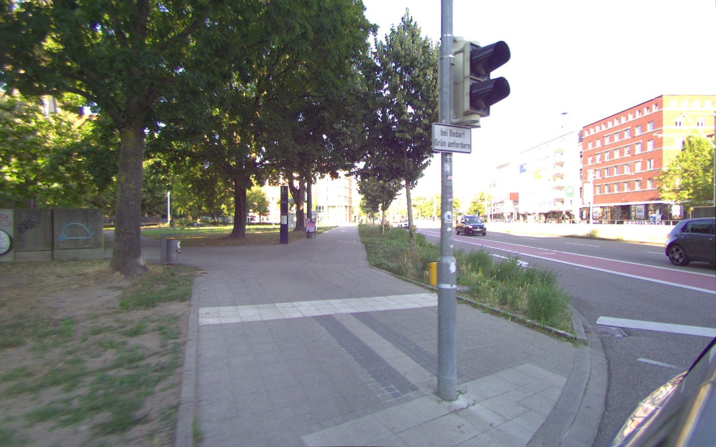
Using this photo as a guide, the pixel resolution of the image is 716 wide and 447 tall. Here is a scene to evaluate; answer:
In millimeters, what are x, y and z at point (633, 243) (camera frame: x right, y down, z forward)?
(14029, 1147, 18565)

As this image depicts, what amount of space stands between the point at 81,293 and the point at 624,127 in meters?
83.2

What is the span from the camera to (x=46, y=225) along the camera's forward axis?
400 inches

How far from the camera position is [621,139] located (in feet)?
224

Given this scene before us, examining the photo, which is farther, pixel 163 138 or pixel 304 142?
pixel 304 142

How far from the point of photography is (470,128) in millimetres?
3111

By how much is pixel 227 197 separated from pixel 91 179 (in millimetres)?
16105

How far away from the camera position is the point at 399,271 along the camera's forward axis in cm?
930

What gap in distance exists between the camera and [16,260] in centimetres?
986

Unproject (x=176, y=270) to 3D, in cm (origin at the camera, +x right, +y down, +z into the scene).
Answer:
(-419, 118, 881)

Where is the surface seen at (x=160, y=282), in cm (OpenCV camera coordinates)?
(-384, 122, 735)

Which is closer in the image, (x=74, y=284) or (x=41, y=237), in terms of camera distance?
(x=74, y=284)

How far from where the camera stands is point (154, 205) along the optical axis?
2053 inches

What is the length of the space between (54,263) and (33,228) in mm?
1643

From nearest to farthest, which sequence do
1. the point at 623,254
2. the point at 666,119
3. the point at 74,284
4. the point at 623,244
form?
the point at 74,284 → the point at 623,254 → the point at 623,244 → the point at 666,119

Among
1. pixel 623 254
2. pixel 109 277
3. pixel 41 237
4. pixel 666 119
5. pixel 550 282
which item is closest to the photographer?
pixel 109 277

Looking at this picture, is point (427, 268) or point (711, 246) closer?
point (427, 268)

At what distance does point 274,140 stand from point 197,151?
233 inches

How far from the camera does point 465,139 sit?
3097 millimetres

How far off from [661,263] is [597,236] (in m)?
13.4

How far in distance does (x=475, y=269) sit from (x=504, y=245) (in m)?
11.7

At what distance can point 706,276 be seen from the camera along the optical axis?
887cm

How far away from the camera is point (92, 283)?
6.94 metres
